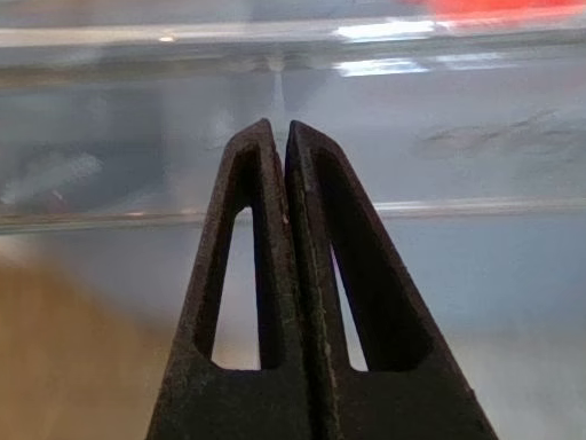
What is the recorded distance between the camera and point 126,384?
1.032 meters

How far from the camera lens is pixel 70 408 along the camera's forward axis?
1.031m

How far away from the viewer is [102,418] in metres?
1.028

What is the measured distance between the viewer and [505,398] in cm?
97.1

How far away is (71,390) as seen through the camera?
103.8 centimetres

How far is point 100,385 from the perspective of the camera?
1.036 metres

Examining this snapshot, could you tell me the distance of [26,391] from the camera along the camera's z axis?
103.9cm
